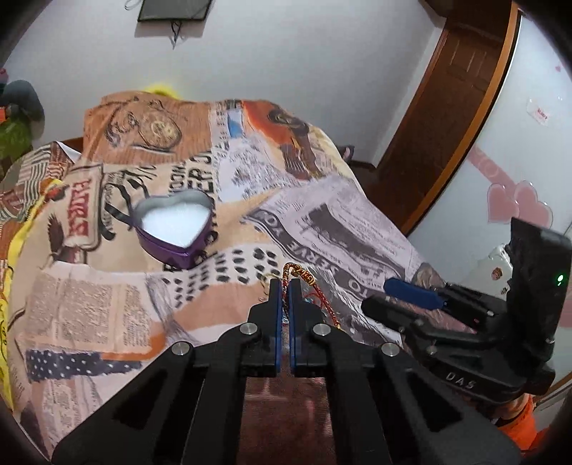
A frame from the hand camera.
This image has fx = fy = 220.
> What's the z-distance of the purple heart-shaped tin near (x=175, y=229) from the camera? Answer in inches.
8.9 inches.
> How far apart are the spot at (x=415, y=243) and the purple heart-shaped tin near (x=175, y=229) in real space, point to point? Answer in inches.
54.2 inches.
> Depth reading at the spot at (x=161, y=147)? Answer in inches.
17.8 inches.
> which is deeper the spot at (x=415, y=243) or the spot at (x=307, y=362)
The spot at (x=415, y=243).
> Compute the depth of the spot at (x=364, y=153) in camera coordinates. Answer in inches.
82.3 inches.
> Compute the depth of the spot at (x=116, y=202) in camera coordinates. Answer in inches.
9.3 inches.
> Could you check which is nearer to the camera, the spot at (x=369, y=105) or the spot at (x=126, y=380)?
The spot at (x=126, y=380).
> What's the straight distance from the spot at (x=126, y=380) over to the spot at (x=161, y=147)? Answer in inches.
19.9 inches.
